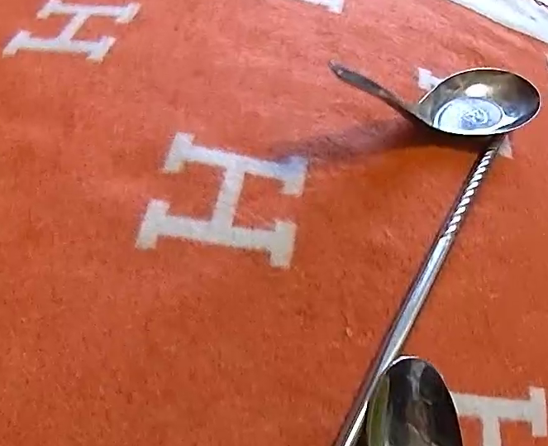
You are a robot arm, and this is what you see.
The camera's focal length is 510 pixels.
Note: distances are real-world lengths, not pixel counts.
Operator: The spot at column 494, row 121 and the spot at column 539, row 441: distance? Round it.
Robot: About 0.13 meters
Operator: From where this photo was taken, how far away is the spot at column 374, row 59? Round it.
Robot: About 0.22 meters
Operator: distance the spot at column 100, row 376 and the spot at column 316, row 107
Round it.
Robot: About 0.12 meters
Operator: am i right that the spot at column 7, row 160 is further from camera than the spot at column 494, row 121
Write 1 for yes and 0 for no.
Robot: 0
Operator: Tell me the distance from the viewpoint to the spot at column 316, row 107. Round it.
Robot: About 0.19 meters
Operator: How far off is the spot at column 539, row 441 from whoever took this picture? Round it.
Robot: About 0.13 meters
Operator: what is distance between the spot at column 7, row 160 and the spot at column 374, row 59
Round it.
Robot: About 0.15 meters
